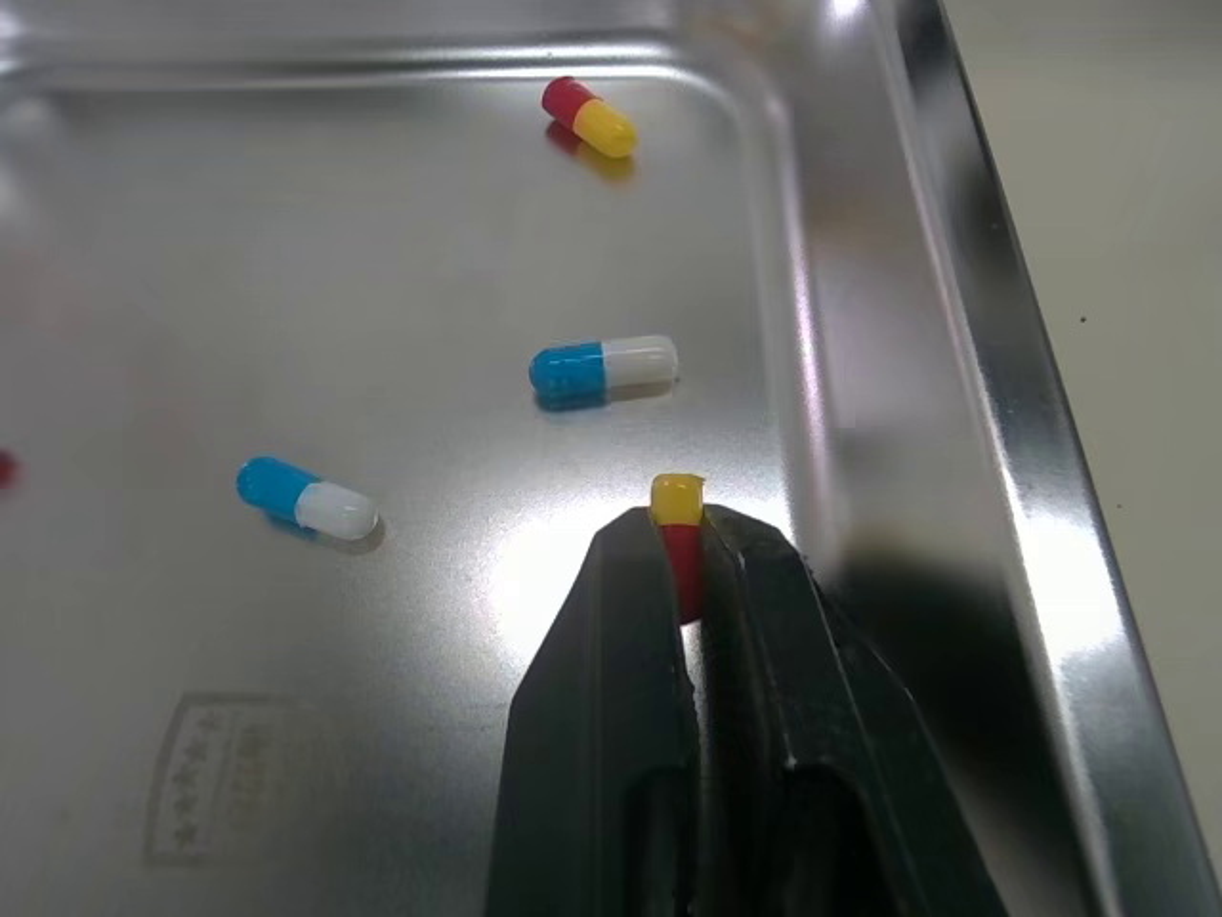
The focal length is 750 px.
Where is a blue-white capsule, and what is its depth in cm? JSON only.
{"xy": [287, 491], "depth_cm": 10.5}
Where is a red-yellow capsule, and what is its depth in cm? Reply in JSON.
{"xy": [569, 104], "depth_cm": 13.8}
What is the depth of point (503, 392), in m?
0.122
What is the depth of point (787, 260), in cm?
12.7
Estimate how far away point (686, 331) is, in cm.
12.4
